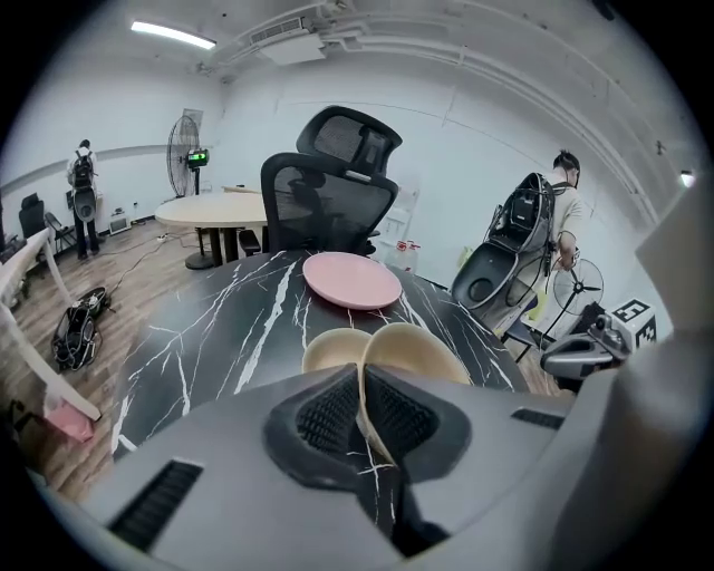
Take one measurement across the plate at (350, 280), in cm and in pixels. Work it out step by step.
Physical span ≈ 23.6 cm
Edges: (304, 268), (399, 294)
Span in pixels = √((399 - 304)² + (294 - 268)²) = 98 px
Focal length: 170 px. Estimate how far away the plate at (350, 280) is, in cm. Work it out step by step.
Distance from the camera = focal length · physical span / span in pixels = 170 · 23.6 / 98 = 40.9 cm
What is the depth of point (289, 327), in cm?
27.0
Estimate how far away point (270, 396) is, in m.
0.064
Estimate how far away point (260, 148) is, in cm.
216.5
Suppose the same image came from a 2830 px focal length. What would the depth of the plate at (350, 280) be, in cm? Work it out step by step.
Distance from the camera = focal length · physical span / span in pixels = 2830 · 23.6 / 98 = 681.5 cm
